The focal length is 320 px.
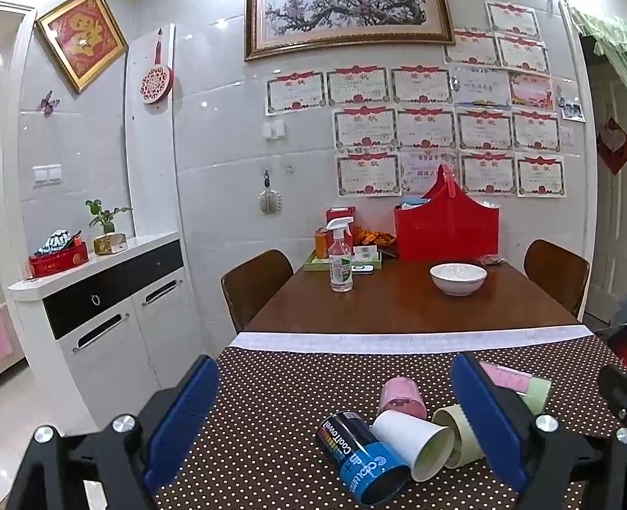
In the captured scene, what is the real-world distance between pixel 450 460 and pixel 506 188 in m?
1.304

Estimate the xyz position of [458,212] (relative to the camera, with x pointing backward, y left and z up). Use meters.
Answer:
(-1.122, -0.552, 0.169)

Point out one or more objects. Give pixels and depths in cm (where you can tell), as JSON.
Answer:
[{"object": "wooden table", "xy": [402, 307], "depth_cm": 79.9}, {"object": "white sideboard", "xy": [98, 297], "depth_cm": 102.8}, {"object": "red basket", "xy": [446, 230], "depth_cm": 115.3}, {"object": "white bowl", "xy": [458, 279]}, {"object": "spray bottle", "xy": [341, 258], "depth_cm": 94.6}, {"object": "blue printed cup", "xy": [362, 457], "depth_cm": 28.3}]

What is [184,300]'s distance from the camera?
1.621m

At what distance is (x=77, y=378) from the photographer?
854 mm

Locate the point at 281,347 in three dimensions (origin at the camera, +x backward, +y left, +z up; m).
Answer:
(-0.661, 0.070, -0.197)

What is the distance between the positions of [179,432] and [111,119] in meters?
1.935

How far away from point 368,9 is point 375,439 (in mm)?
1617

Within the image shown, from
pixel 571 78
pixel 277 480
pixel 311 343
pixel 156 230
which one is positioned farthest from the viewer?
pixel 156 230

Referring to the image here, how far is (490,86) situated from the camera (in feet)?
3.733

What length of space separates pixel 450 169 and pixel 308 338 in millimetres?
1027

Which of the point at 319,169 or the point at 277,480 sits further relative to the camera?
the point at 319,169

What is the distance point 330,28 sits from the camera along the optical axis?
121.4 cm

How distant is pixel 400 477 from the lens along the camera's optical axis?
28.4 cm

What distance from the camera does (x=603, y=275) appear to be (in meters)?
1.700

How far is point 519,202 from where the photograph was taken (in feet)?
4.059

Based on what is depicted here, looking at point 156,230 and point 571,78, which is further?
point 156,230

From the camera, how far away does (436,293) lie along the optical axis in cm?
86.1
